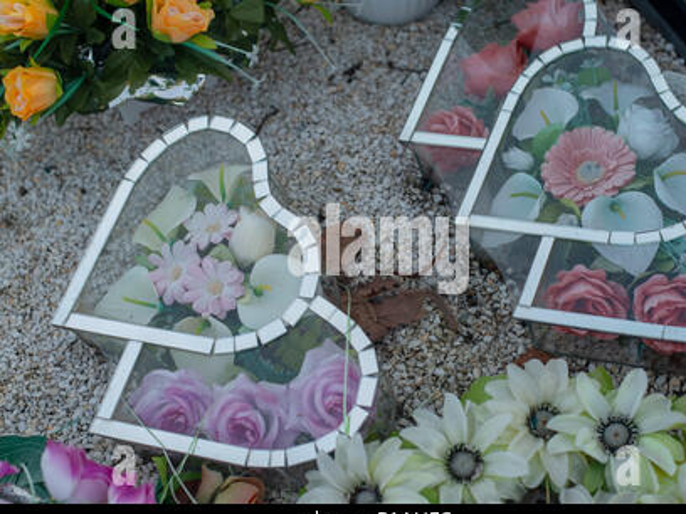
**Question:** What's the actual width across the pink artificial flower at (323,390)?
Options: 18 millimeters | 75 millimeters | 37 millimeters
**Answer:** 75 millimeters

